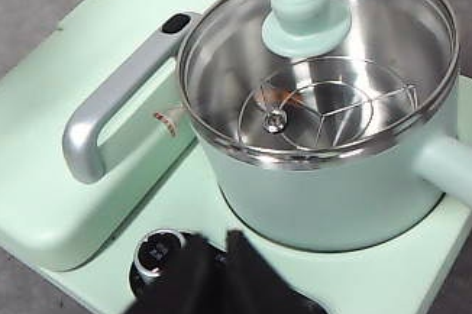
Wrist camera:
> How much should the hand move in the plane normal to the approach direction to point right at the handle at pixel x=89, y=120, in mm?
79 millimeters to the left and 89 millimeters down.
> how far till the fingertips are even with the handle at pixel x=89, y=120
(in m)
0.271 meters.
